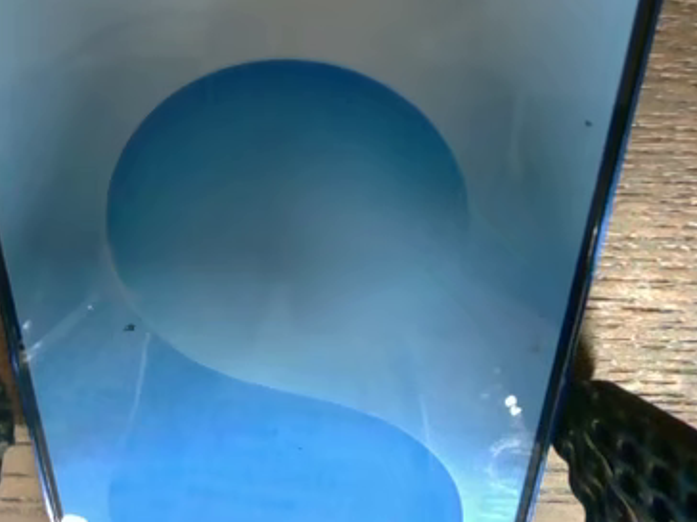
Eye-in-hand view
the phone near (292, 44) fingertip range: 0.06 metres
